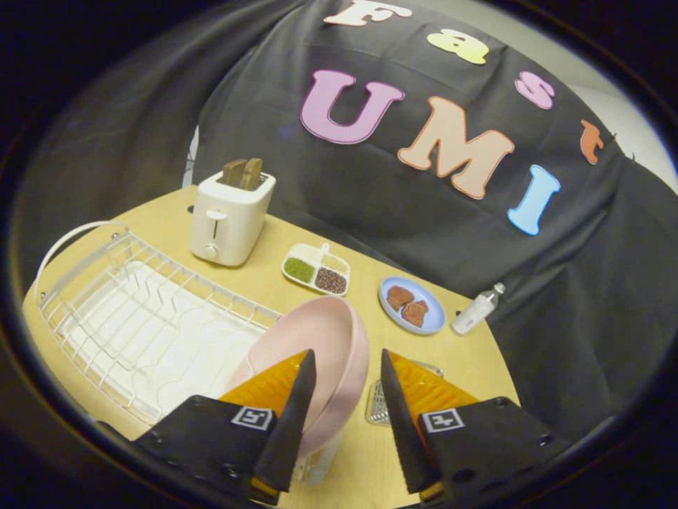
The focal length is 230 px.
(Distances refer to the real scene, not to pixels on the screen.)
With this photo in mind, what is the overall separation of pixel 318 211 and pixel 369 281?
36.5cm

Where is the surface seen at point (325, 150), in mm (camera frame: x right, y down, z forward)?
(-52, -398, 699)

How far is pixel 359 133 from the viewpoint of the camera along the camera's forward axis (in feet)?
2.154

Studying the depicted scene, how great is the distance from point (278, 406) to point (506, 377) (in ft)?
2.305

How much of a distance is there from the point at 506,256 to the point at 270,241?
2.864 ft

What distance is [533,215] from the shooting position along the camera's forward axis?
0.662 metres

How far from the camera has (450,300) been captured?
70.7cm

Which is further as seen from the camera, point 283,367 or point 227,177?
point 227,177

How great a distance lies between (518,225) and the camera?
69.6 cm

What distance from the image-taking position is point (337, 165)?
0.722 meters

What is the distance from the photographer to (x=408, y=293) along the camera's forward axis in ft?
2.014

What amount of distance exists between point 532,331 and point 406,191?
0.946 meters

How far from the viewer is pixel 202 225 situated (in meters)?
0.395

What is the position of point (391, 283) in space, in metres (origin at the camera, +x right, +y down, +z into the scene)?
(0.145, 0.091, 0.625)

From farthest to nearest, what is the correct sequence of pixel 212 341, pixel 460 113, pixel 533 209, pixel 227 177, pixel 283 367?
pixel 533 209
pixel 460 113
pixel 227 177
pixel 212 341
pixel 283 367

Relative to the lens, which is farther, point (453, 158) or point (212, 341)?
point (453, 158)

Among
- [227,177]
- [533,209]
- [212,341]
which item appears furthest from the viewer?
[533,209]

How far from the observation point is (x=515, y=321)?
86.9 centimetres

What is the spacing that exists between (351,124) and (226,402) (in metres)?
0.807

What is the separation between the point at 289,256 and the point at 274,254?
1.57 inches

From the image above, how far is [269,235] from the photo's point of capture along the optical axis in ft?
2.068

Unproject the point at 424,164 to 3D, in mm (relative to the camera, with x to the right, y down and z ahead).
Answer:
(275, -347, 676)

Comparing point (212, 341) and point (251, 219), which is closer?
point (212, 341)
